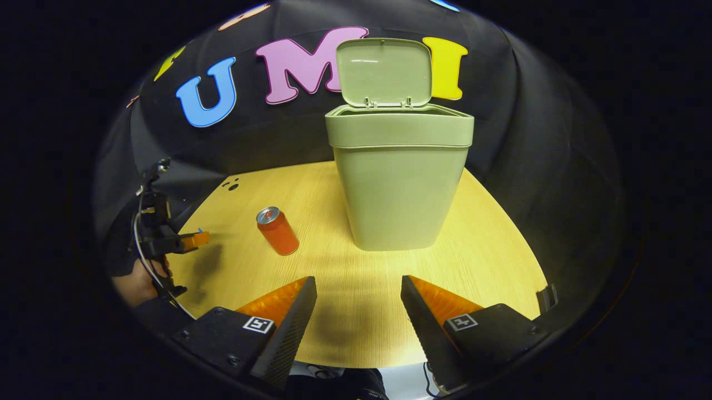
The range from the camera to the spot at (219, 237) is 421 mm.
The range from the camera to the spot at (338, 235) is 403 mm.
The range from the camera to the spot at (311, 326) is 230 mm.
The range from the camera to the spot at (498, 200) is 654 mm.
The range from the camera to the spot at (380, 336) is 210 mm.
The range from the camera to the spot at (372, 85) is 292 mm.
